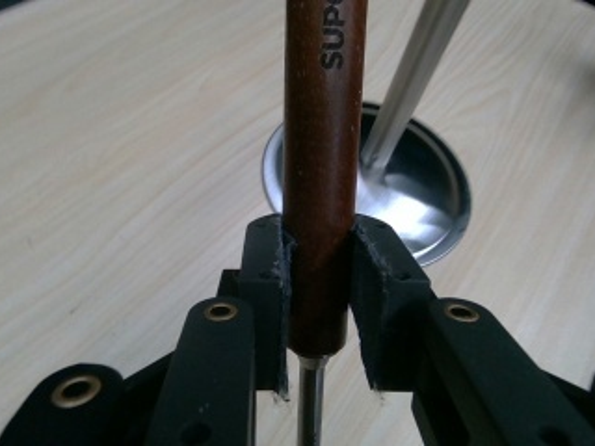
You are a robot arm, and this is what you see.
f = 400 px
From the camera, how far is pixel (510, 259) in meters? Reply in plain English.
Depth: 0.269 m.
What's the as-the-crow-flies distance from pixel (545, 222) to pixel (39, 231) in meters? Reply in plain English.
I'd say 0.333 m.
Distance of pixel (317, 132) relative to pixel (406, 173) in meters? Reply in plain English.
Just about 0.211 m.
